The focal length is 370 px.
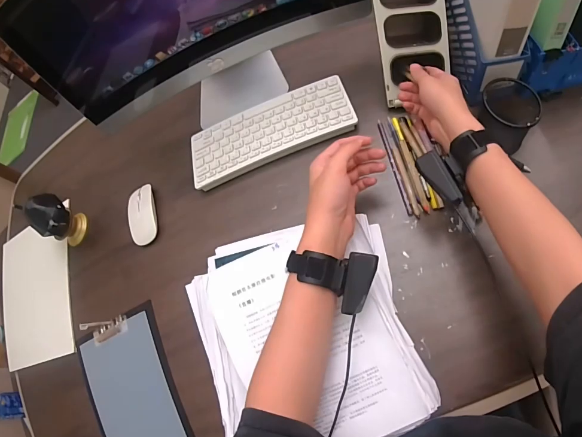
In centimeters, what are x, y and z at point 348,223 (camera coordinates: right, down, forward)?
(6.6, 0.6, 42.5)

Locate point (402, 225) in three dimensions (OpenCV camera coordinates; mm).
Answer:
(159, 9, 511)

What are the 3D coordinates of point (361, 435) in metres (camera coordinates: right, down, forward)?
(0.078, 0.271, 0.399)

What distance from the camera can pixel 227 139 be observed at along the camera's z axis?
24.82 inches

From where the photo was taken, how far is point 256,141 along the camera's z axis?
0.601 m

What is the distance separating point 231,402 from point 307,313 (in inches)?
8.19

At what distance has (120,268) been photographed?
637 millimetres

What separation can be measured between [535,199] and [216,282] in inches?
16.49

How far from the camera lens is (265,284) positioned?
501 millimetres

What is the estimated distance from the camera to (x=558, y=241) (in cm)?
27.7

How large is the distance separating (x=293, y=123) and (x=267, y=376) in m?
0.392

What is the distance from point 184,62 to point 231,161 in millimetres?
355

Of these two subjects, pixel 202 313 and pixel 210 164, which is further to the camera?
pixel 210 164

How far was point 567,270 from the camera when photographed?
0.873 ft

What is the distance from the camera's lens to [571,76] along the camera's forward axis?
1.545 feet

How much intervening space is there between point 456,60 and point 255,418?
579 mm

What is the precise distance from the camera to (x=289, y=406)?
13.92 inches

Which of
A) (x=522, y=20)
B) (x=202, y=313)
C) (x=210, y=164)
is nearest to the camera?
(x=522, y=20)

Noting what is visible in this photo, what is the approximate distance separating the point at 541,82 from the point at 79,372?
1.000 metres

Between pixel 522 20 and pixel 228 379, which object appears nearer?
pixel 522 20

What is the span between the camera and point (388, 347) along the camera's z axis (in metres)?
0.429

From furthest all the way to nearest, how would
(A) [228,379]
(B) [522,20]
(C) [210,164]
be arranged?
1. (C) [210,164]
2. (A) [228,379]
3. (B) [522,20]
